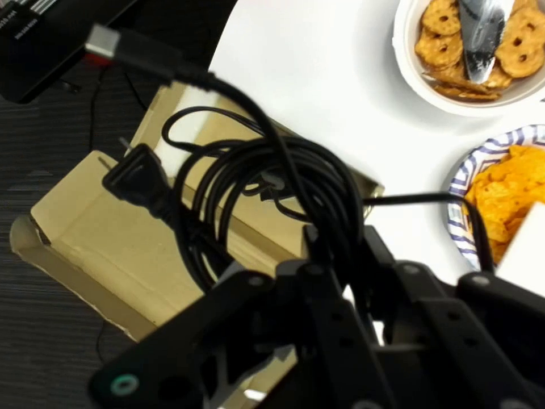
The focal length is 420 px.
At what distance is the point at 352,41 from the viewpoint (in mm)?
443

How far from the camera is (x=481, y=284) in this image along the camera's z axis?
120 millimetres

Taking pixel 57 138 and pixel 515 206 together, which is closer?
pixel 515 206

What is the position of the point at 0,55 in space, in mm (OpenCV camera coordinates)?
(-286, -157, 431)

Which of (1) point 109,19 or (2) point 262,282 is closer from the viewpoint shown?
(2) point 262,282

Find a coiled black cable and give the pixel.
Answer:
(314, 165)

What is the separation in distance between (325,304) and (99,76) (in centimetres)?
150.9

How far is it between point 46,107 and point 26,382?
1027mm

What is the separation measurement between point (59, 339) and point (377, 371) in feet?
5.56

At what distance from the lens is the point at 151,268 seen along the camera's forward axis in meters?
0.45

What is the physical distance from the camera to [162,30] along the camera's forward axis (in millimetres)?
1304

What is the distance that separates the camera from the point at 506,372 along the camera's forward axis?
3.11 inches

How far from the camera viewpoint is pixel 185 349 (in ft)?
0.30

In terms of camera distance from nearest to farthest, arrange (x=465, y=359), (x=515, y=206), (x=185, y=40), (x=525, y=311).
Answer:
(x=465, y=359)
(x=525, y=311)
(x=515, y=206)
(x=185, y=40)

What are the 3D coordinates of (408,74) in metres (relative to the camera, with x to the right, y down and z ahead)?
(0.124, -0.119, 0.385)

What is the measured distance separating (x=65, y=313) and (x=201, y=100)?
1.31 metres

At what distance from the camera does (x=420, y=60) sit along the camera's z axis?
0.42 m

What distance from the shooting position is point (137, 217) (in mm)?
448
